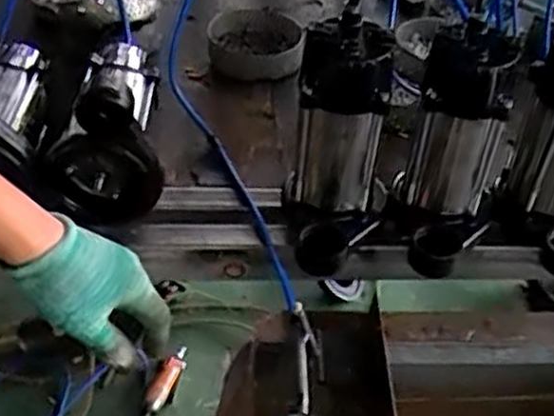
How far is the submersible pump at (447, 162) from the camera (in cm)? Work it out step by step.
Edges: (476, 16), (424, 276)
Physical span ≈ 27.7 cm
Span in pixels = √((476 - 424)² + (276 - 16)²) = 265 px
Focal length ≈ 760 px
Depth = focal length · physical span / span in pixels = 760 · 27.7 / 265 = 79.4 cm
